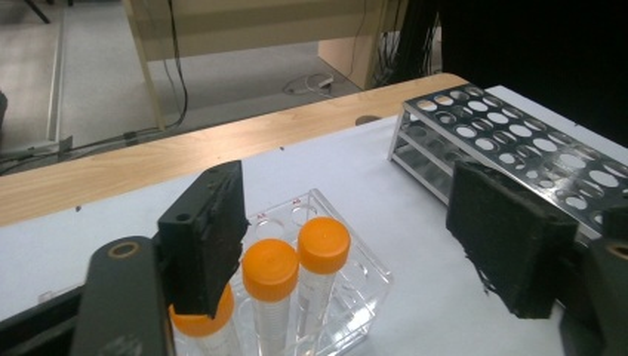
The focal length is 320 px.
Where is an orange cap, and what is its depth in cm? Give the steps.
Position in the image: (323, 244)
Opposite edges: (324, 217), (324, 273)
Size in pixels = 273 − 217 = 56 px
True size ≈ 2.2 cm
Depth = focal length × true size ÷ size in pixels = 320 × 2.2 ÷ 56 = 12.6 cm
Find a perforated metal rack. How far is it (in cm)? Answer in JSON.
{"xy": [458, 123], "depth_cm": 28.6}
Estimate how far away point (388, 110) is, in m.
0.479
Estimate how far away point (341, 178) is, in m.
0.332
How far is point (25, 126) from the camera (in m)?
1.495
